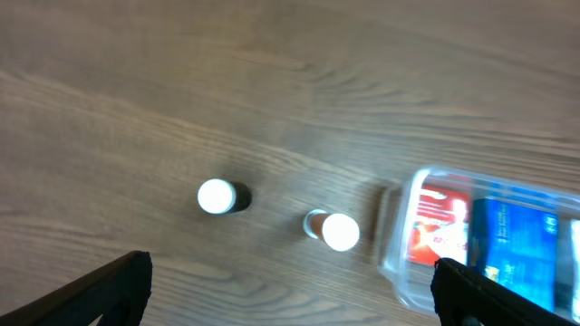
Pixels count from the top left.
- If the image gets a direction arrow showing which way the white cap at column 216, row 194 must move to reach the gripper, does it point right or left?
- Right
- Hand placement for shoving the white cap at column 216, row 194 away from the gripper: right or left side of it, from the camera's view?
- Right
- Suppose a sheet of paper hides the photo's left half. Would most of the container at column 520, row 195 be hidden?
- No
